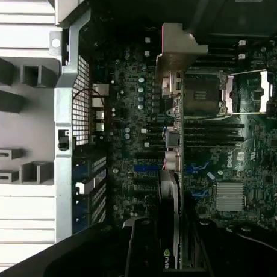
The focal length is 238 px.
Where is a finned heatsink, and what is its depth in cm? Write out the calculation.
Position in the image: (230, 195)
Opposite edges: (229, 182), (229, 211)
Apparent size = 211 - 182 = 29 px
Physical size: about 4.6 cm
Depth = focal length * physical size / apparent size = 238 * 4.6 / 29 = 37.8 cm
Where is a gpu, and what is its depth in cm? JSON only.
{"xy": [170, 199], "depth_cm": 14.0}
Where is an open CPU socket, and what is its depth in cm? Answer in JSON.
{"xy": [224, 93], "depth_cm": 36.3}
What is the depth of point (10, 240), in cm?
39.0
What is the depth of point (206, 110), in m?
0.369
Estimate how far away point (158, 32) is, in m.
0.360
